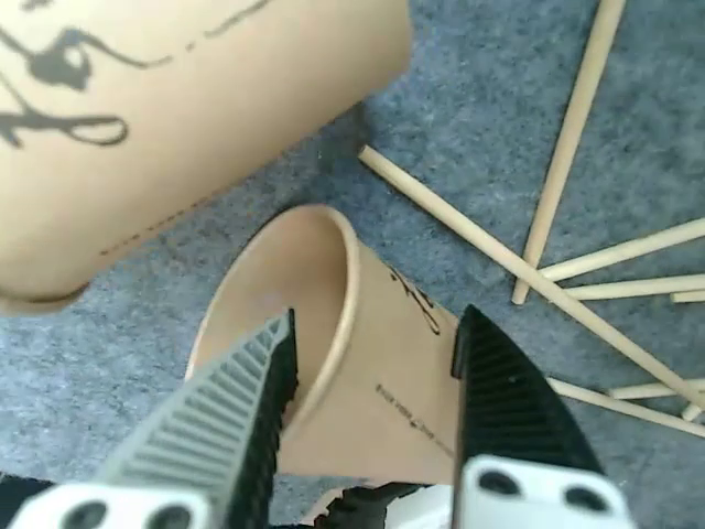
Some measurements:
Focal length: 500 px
Pixel (x=419, y=157) is at a depth of 6.0 in.
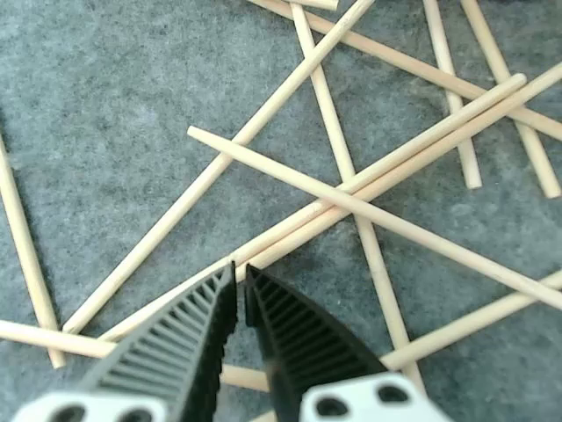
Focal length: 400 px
Pixel (x=536, y=367) is at a depth of 6.1 in.
